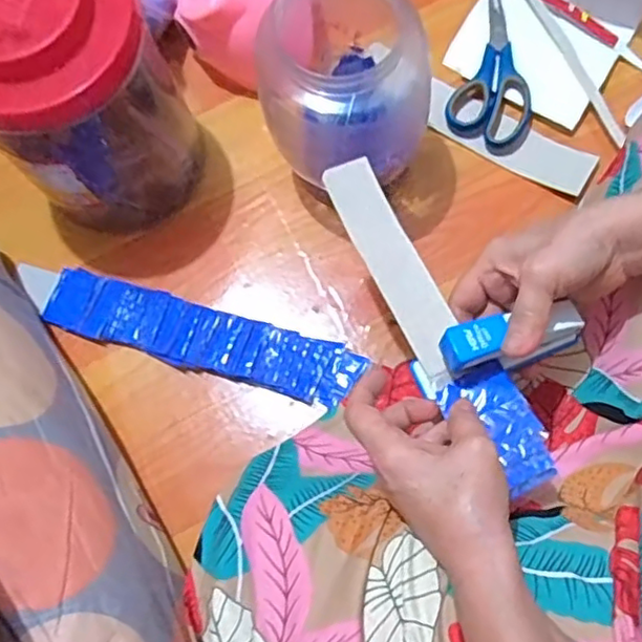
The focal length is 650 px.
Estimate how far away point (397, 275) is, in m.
0.435
